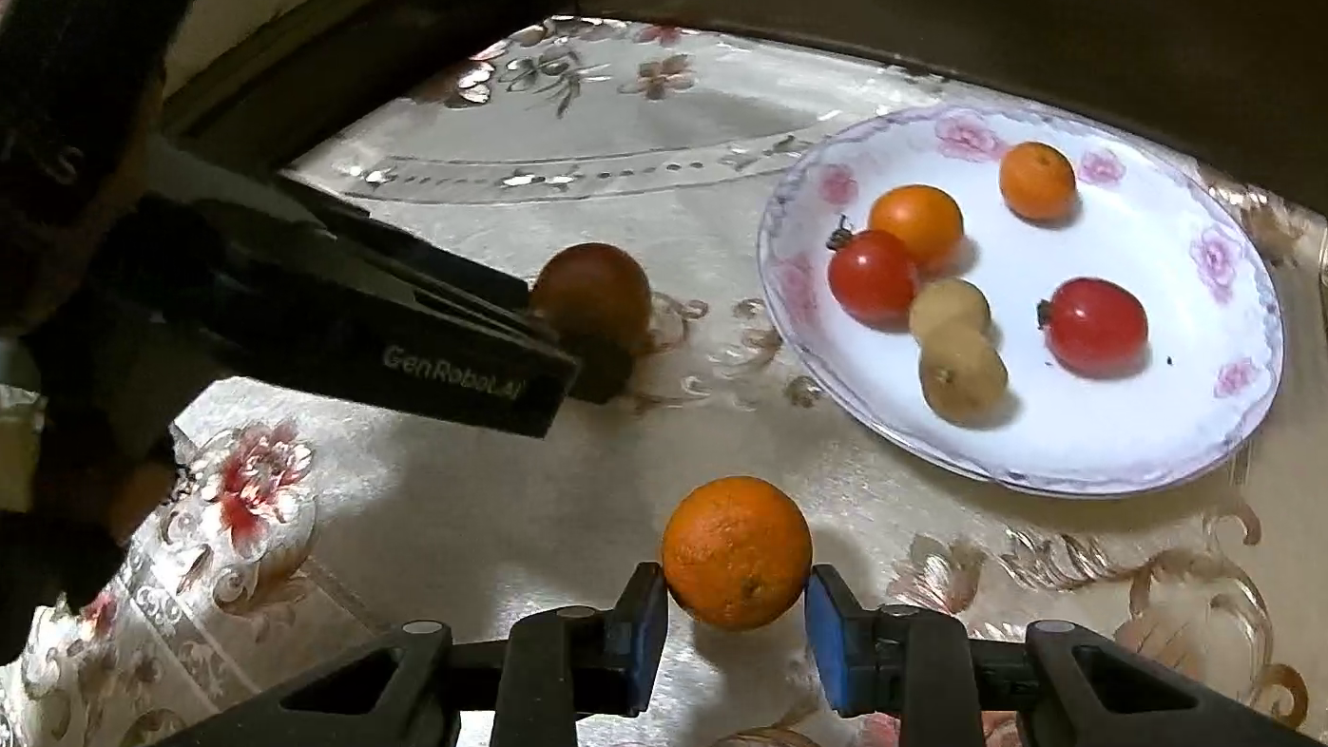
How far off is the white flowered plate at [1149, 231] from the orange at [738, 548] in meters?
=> 0.215 m
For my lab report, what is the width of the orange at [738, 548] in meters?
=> 0.030 m
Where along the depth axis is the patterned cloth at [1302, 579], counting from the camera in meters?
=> 0.165 m
